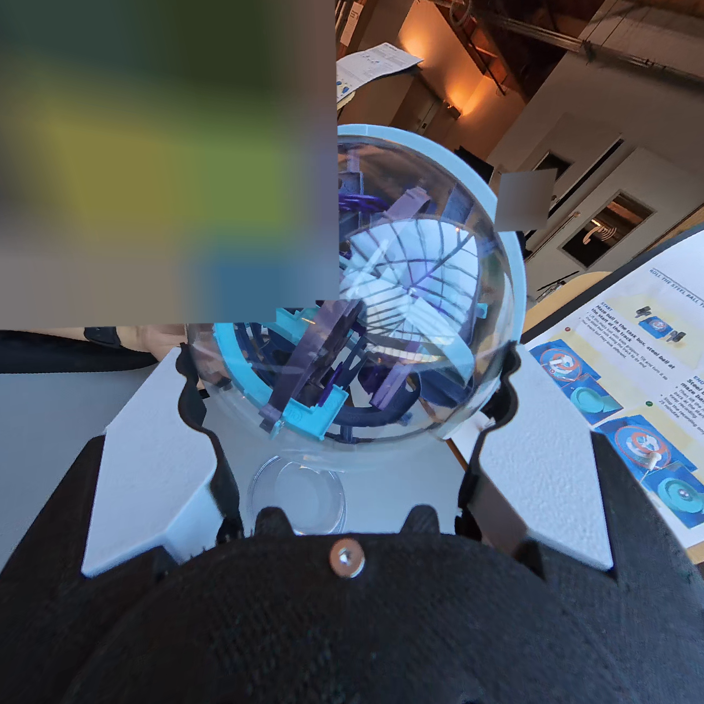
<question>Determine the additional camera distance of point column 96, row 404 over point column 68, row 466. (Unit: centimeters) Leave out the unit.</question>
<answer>4</answer>
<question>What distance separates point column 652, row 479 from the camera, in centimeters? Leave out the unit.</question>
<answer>35</answer>
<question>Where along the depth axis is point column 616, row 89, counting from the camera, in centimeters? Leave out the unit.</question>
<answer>355</answer>
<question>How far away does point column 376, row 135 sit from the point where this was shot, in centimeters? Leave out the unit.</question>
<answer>12</answer>
